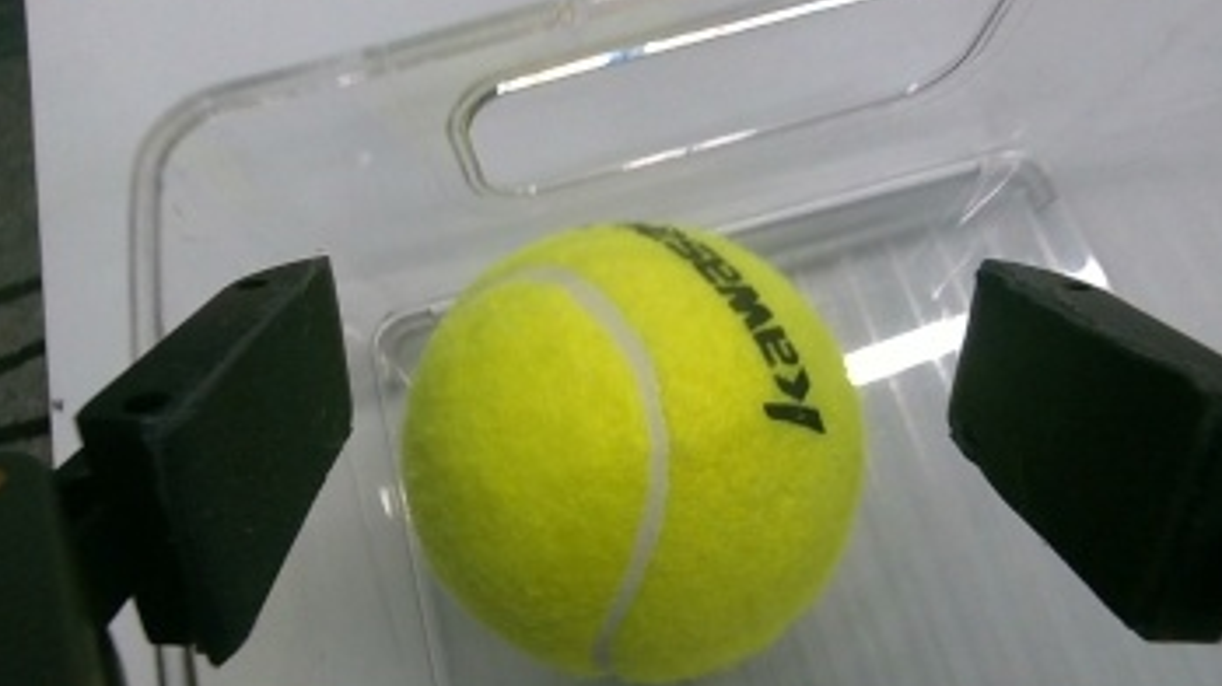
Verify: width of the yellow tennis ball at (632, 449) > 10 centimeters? nope
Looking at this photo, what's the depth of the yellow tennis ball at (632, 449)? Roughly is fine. roughly 0.08 meters
